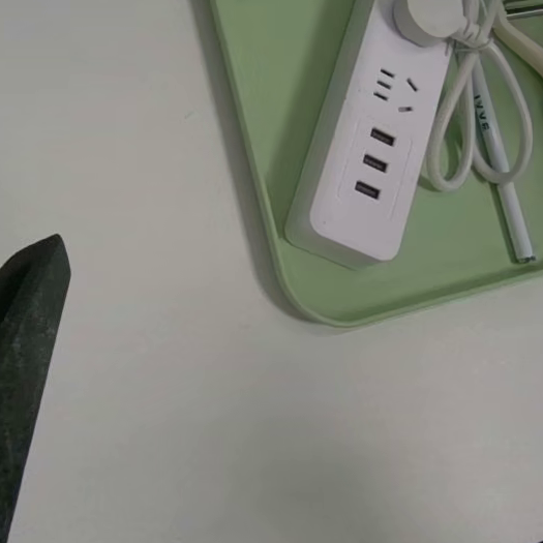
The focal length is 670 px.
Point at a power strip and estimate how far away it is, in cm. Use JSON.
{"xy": [381, 99], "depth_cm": 31.9}
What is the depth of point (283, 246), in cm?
32.6
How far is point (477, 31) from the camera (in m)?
0.327
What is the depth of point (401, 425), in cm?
33.9
